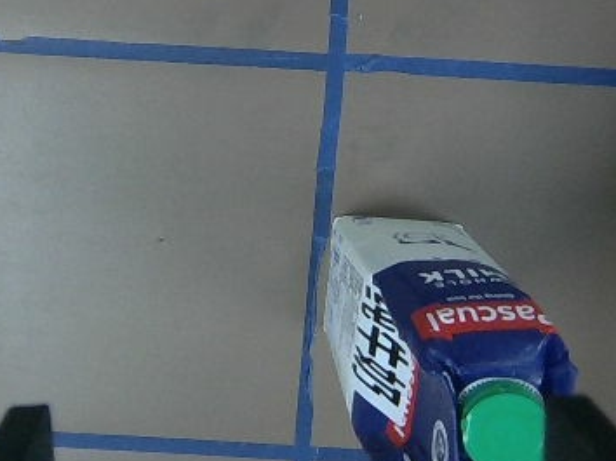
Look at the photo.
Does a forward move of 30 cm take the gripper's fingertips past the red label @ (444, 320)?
Yes.
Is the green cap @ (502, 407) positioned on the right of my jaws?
Yes.
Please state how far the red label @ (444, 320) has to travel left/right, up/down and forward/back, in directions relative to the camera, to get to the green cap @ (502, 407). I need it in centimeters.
Right 1.4 cm, then down 2.5 cm, then back 2.4 cm.
